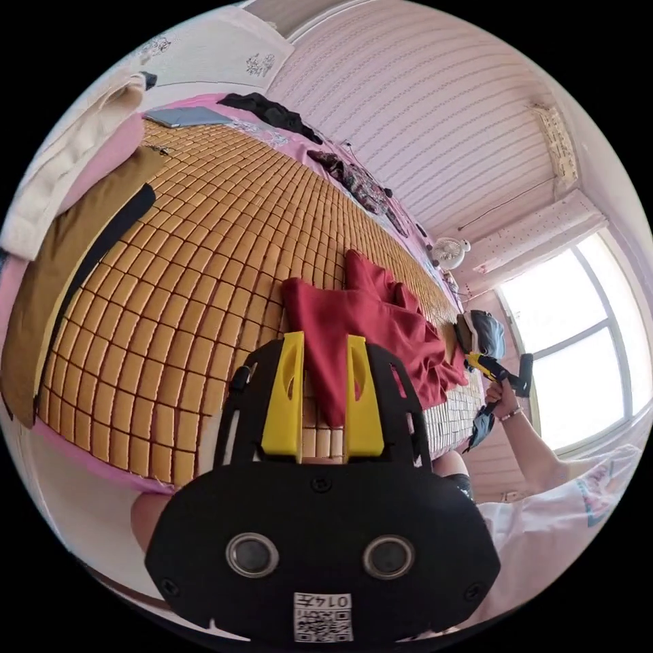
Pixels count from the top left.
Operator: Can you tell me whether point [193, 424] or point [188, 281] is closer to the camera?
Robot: Closer: point [193, 424]
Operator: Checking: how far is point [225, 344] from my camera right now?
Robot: It's about 21.4 cm away.
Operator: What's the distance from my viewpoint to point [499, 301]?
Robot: Close to 161.1 cm.
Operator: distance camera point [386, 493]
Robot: 4.2 cm or so.
